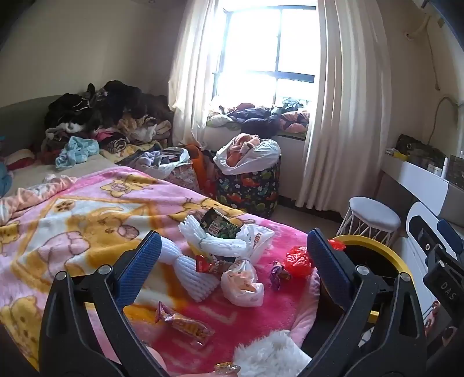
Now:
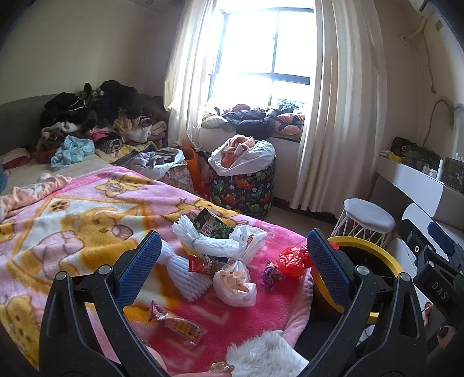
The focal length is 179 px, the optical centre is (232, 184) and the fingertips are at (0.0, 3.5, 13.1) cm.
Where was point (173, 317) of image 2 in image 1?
[181, 318]
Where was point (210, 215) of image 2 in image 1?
[217, 214]
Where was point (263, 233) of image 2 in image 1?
[270, 233]
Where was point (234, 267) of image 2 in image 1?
[241, 267]
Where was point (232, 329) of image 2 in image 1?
[240, 329]
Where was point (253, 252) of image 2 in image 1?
[260, 252]
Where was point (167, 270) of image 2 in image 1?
[174, 270]
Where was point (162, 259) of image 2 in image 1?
[170, 259]
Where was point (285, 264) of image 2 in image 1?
[292, 263]
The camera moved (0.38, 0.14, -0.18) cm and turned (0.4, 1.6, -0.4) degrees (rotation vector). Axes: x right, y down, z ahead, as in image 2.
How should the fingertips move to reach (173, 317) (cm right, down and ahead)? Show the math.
In image 1: (181, 318)
Lens distortion: too large to triangulate
Depth by eye ≈ 17.6 cm
Right of the camera ≈ -7.6 cm
Down from the camera ≈ 17.3 cm
From the fingertips = (right, down, depth) - fingertips = (-7.6, 17.3, 17.6) - (0.0, 3.5, 13.1) = (-7.6, 13.8, 4.5) cm
Between the fingers? no
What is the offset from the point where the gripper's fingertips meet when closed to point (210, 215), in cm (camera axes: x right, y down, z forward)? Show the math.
In image 1: (217, 214)
Lens distortion: small
Corrected for the turn = (217, 214) rotated by (-0.4, -1.6, 0.4) degrees = (212, 215)
Parallax in x = 212 - 210 = 2 px, too small to triangulate
Depth by eye ≈ 34.9 cm
Right of the camera = (x - centre x) · depth / focal length = (210 - 232) · 34.9 / 179 = -4.3 cm
Down from the camera = (y - centre y) · depth / focal length = (215 - 184) · 34.9 / 179 = 6.0 cm
From the fingertips = (right, down, depth) - fingertips = (-4.3, 6.0, 34.9) - (0.0, 3.5, 13.1) = (-4.3, 2.5, 21.8) cm
Between the fingers? no
